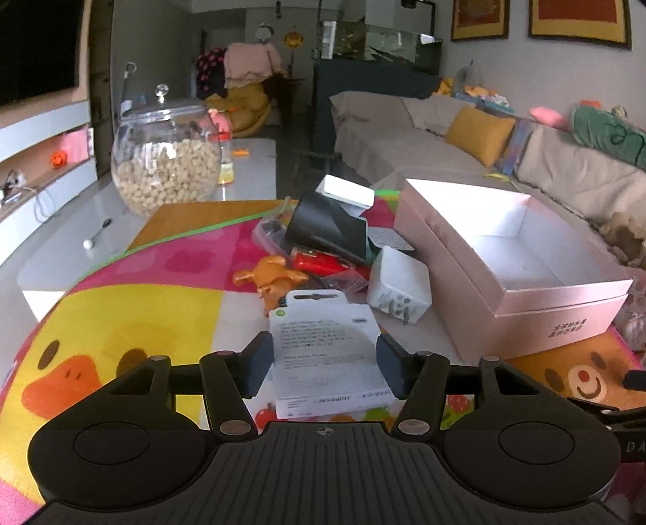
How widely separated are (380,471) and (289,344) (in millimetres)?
127

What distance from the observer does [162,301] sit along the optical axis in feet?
0.72

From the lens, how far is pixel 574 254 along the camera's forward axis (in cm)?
26.0

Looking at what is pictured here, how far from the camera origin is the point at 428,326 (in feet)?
0.74

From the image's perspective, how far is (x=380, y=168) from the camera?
116.5cm

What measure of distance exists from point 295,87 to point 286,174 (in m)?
2.19

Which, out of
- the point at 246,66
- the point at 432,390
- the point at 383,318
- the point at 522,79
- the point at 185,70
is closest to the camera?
the point at 432,390

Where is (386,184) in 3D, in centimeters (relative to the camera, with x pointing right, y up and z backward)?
(22.4, 27.9, -104.1)

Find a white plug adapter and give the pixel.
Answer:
(398, 291)

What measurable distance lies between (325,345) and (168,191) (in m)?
0.55

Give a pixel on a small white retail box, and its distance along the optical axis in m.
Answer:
(329, 351), 0.167 m

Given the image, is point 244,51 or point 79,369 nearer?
point 79,369

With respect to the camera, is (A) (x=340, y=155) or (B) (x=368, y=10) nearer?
(A) (x=340, y=155)

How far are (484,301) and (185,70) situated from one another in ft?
16.47

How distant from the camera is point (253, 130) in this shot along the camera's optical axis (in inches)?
72.65

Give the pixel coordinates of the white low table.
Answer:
[60, 246]

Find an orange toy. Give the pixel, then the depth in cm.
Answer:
[272, 278], 22.1 cm

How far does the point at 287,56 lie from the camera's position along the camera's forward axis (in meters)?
4.06

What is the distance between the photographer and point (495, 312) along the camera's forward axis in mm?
164

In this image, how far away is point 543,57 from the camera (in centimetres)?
97.2

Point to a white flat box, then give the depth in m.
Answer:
[345,191], 0.263 m

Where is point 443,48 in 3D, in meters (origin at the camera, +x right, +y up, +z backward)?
(0.976, 1.747, -1.865)
